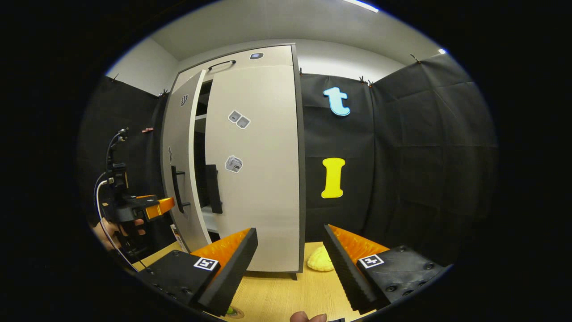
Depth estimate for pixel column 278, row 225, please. It's roughly 37.1 cm from the lens.
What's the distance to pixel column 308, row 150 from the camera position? Estimated at 97.4 cm.
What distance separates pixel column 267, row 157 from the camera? Roughly 35.4 cm.
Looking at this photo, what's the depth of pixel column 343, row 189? About 99.8 cm from the camera.
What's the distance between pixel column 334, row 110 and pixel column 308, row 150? approx 40.6 cm
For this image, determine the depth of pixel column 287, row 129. It's 35.3 cm away.
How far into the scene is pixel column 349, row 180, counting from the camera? 99.5 cm from the camera.
